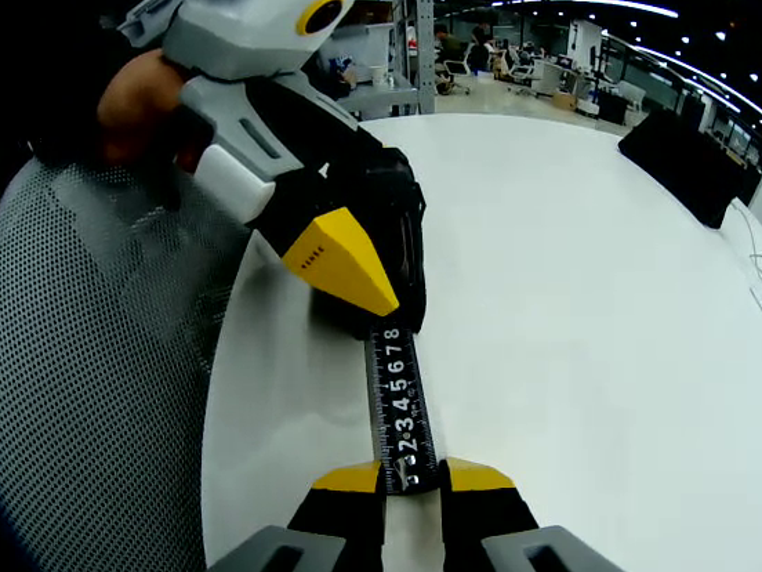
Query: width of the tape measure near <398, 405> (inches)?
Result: 1.0 inches.
